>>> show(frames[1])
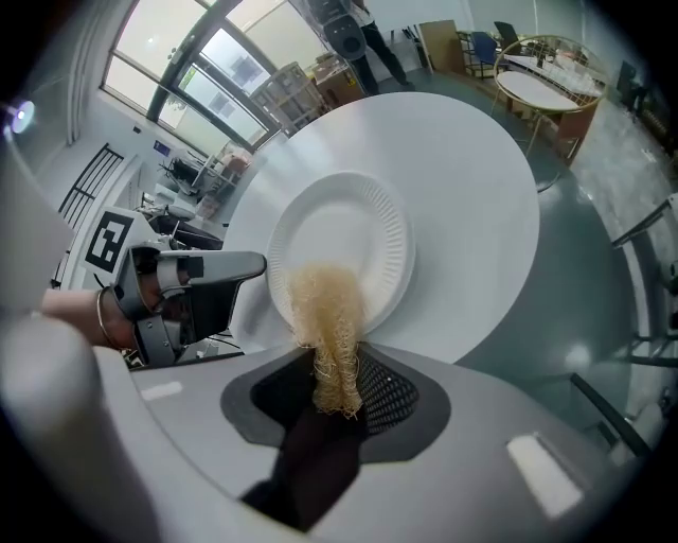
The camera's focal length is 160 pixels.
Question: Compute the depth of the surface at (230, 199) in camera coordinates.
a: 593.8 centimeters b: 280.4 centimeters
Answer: b

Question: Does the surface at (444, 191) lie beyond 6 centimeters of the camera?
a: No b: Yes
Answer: b

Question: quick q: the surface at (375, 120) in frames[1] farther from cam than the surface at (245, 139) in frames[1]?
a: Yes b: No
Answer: b

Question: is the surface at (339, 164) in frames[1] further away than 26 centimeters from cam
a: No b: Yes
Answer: a

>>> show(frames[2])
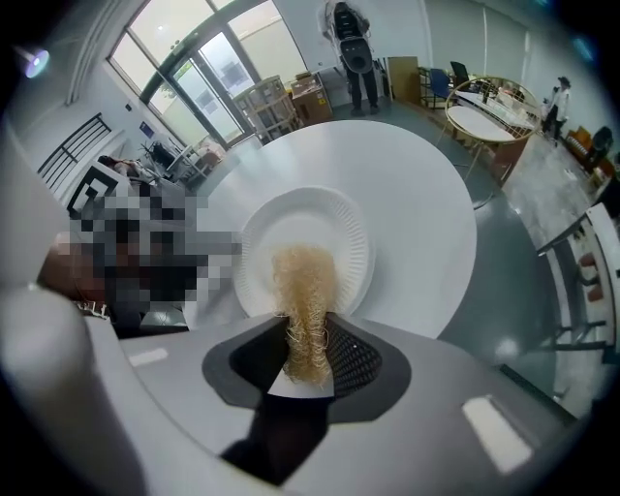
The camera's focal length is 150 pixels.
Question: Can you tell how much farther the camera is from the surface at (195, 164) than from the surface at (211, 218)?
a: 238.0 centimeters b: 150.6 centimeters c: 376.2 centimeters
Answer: a

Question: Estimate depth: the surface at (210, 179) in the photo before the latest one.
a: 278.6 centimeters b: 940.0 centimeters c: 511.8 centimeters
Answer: a

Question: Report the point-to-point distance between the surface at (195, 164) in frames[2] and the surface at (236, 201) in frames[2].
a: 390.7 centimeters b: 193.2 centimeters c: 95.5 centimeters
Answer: a

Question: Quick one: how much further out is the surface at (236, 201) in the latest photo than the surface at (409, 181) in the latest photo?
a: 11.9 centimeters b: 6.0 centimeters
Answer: a

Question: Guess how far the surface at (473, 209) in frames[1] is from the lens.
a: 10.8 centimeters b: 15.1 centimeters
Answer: a

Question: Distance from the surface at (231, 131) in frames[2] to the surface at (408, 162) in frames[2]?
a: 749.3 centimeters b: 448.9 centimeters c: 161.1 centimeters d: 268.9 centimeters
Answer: b

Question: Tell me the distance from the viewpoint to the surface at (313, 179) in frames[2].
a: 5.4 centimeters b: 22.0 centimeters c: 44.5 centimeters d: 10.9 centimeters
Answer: b

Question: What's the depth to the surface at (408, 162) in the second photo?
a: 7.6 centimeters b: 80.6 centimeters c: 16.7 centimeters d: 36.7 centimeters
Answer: c

